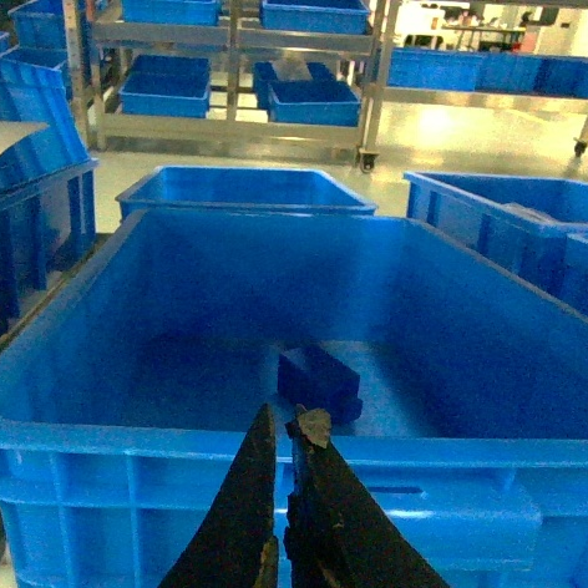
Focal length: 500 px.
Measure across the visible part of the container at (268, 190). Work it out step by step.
True size: about 33.2 cm
Endpoints: (123, 192), (350, 189)
Size in the image = sqrt((350 - 123)^2 + (192 - 189)^2) = 227 px
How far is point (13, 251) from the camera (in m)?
0.593
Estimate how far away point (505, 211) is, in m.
0.633
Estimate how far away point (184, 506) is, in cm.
18.0
